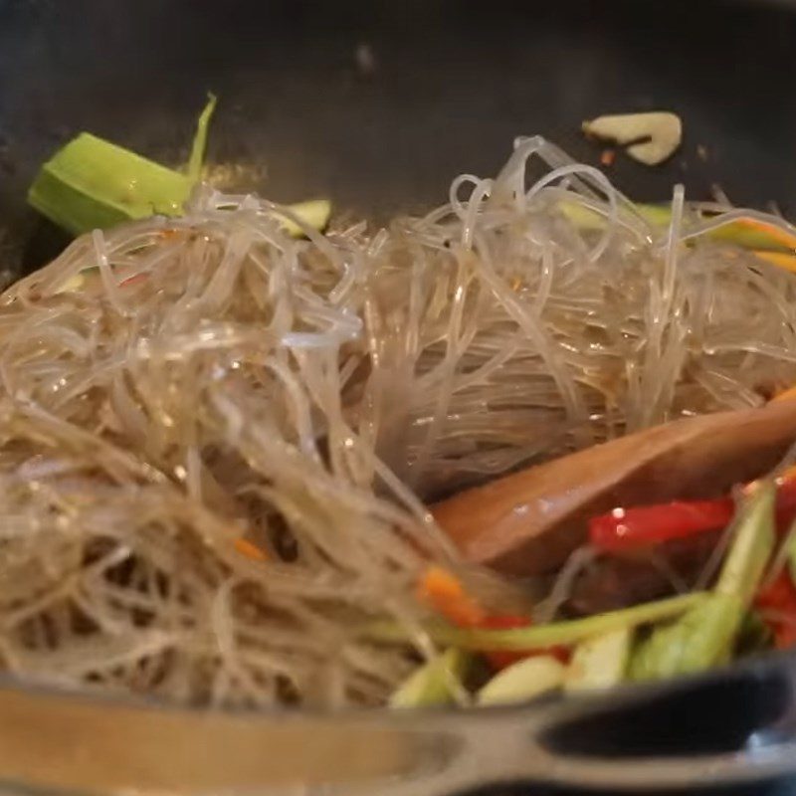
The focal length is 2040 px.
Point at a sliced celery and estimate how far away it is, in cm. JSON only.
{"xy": [542, 631], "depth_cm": 36.9}
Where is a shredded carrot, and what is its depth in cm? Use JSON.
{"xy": [449, 597], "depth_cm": 37.5}
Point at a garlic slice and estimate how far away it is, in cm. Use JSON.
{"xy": [640, 133], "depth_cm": 49.2}
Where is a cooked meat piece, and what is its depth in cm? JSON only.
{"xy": [641, 574], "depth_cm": 38.7}
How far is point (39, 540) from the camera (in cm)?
37.9
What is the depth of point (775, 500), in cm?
38.8
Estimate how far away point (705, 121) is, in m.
0.488
